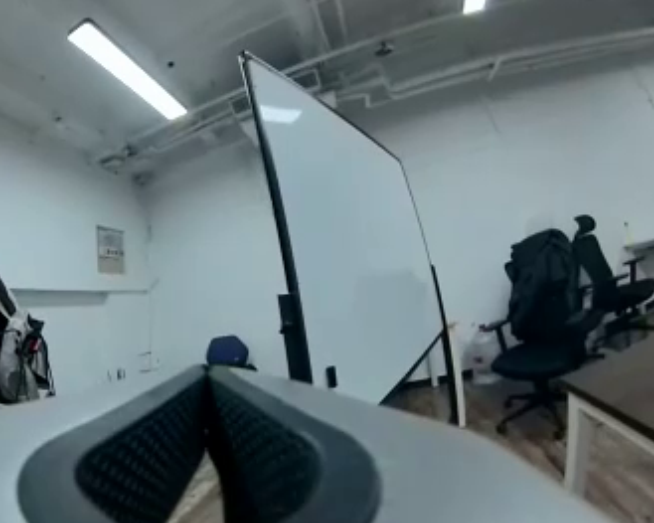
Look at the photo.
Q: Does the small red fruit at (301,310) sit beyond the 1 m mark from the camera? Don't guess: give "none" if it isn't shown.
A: none
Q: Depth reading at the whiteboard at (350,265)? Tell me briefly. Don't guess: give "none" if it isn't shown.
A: The camera is separated from the whiteboard at (350,265) by 0.77 m.
